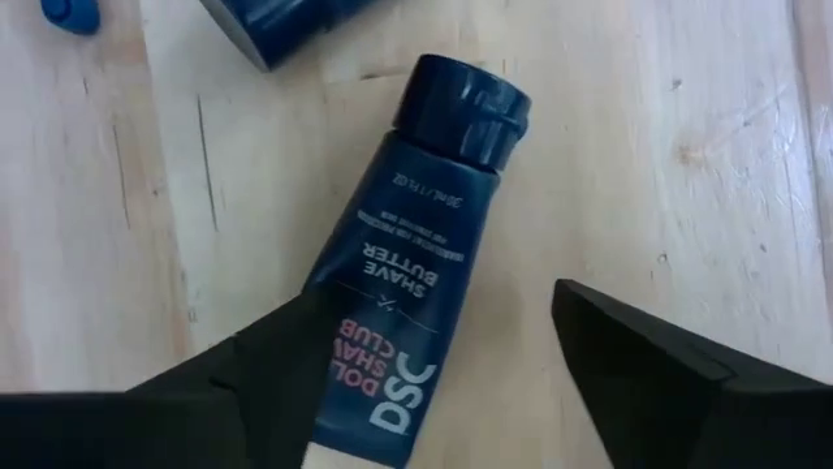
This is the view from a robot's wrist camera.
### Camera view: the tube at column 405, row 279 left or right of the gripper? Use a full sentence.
From the hand's current position, the tube at column 405, row 279 is to the left.

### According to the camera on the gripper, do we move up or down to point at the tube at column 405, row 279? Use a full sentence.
For pointing at the tube at column 405, row 279, the required shift in the wrist image is up.

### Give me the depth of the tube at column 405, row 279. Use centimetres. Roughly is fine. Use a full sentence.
The range from the camera to the tube at column 405, row 279 is 9 centimetres.

